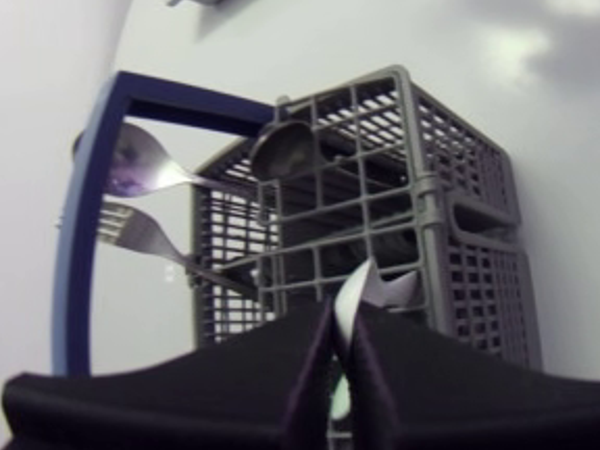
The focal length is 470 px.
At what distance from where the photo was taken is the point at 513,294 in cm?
20.6

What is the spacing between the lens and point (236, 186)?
0.859 feet

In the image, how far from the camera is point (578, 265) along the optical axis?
0.221 meters

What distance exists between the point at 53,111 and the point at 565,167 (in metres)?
0.757

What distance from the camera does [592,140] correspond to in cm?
22.0

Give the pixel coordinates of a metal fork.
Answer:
(136,230)

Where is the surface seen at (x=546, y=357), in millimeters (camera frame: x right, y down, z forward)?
(133, 75, 226)

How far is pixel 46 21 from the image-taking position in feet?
2.322

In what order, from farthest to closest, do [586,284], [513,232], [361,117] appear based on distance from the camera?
[513,232]
[586,284]
[361,117]

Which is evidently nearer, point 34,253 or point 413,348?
point 413,348

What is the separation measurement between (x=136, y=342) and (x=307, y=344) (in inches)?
21.10

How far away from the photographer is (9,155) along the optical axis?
2.108 ft

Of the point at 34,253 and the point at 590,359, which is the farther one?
the point at 34,253

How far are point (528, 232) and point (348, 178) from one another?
0.115 m

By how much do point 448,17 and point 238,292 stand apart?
23.2 cm

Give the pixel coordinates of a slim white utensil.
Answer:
(357, 288)

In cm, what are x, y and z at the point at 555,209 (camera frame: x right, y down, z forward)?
(14.0, -0.7, 23.4)

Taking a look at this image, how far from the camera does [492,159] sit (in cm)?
23.3

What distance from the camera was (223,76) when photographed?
1.608 ft
